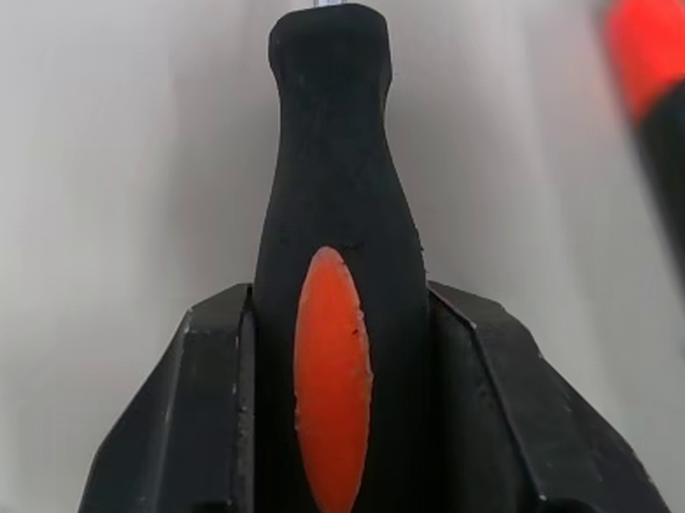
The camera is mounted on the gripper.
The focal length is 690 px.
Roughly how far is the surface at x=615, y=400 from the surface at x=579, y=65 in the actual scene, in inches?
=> 2.3 inches
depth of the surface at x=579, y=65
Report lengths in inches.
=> 4.9 inches
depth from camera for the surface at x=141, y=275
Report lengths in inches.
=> 3.8 inches
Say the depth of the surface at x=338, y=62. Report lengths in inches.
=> 3.9 inches
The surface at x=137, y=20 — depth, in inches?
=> 4.5 inches
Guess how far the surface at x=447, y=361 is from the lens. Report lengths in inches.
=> 3.2 inches
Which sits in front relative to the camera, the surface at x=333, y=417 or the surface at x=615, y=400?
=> the surface at x=333, y=417
